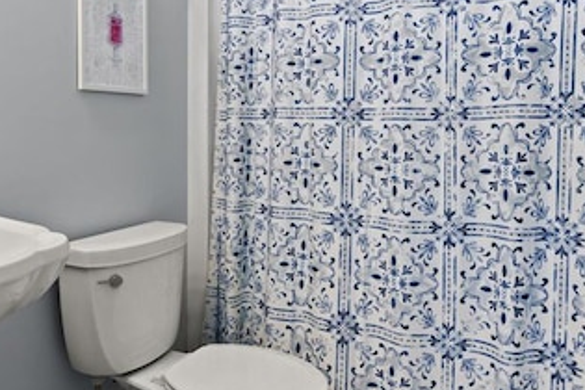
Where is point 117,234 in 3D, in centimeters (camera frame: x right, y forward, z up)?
(-52, 155, -12)

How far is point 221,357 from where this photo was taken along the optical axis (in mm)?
1678

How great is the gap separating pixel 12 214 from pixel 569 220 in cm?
142

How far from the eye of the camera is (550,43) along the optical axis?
4.84 feet

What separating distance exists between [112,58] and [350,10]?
76cm

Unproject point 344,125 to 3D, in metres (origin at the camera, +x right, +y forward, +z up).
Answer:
(0.15, 1.70, 0.22)

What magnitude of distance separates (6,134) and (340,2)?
1.07 m

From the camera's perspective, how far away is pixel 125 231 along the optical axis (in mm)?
1605

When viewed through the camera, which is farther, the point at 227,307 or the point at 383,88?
the point at 227,307

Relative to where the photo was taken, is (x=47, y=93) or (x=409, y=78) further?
(x=409, y=78)

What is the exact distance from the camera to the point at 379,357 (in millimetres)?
1757

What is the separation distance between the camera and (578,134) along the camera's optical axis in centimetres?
148

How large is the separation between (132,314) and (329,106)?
864mm

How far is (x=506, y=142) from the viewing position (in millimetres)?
1550

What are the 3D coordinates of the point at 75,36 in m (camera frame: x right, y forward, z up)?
(-0.63, 1.43, 0.46)

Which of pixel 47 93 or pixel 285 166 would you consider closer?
pixel 47 93

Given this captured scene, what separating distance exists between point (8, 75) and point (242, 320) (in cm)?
115

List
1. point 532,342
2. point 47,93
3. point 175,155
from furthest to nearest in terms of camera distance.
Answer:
1. point 175,155
2. point 532,342
3. point 47,93

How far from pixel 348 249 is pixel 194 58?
0.89 metres

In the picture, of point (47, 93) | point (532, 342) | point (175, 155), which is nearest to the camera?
point (47, 93)

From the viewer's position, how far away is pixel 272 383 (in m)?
1.60

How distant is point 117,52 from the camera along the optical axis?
5.20ft

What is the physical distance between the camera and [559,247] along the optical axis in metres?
1.54
